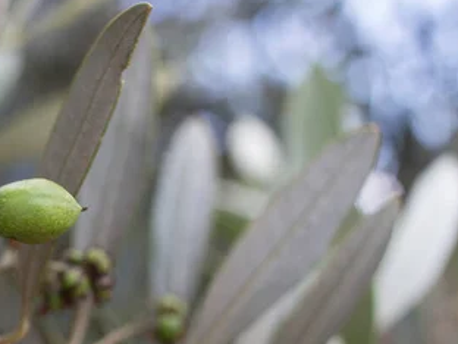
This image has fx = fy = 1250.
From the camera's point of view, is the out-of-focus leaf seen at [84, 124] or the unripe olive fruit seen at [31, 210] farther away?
the out-of-focus leaf
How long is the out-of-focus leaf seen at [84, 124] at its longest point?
56 millimeters
